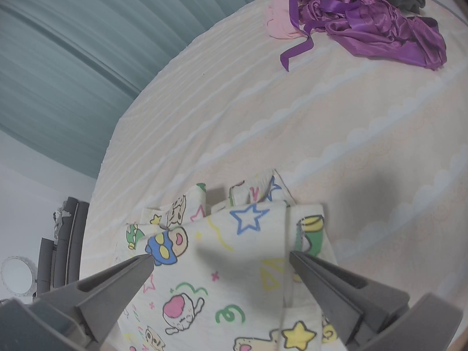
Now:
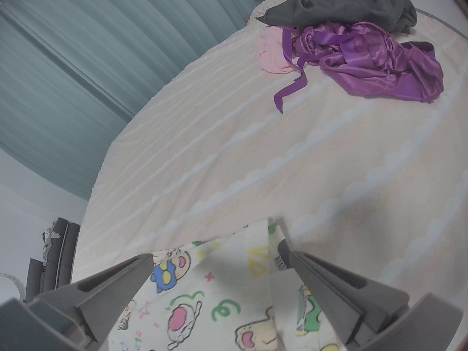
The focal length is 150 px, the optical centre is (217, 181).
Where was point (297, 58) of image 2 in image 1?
[304, 24]
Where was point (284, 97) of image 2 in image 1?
[290, 58]
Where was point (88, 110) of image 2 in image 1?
[95, 88]
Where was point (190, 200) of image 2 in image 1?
[197, 154]
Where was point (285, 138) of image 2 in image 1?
[290, 91]
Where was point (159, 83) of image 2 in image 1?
[166, 58]
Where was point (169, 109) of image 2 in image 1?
[176, 80]
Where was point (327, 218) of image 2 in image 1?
[332, 159]
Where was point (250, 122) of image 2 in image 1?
[256, 81]
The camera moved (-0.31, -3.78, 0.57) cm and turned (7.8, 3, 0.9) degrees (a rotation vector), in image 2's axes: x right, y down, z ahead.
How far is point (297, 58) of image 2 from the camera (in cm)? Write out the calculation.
Match in image 1: (304, 24)
Lens distortion: too large to triangulate
Depth: about 21.1 cm
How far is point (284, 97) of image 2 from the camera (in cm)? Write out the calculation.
Match in image 1: (290, 58)
Lens distortion: too large to triangulate
Depth: about 21.1 cm
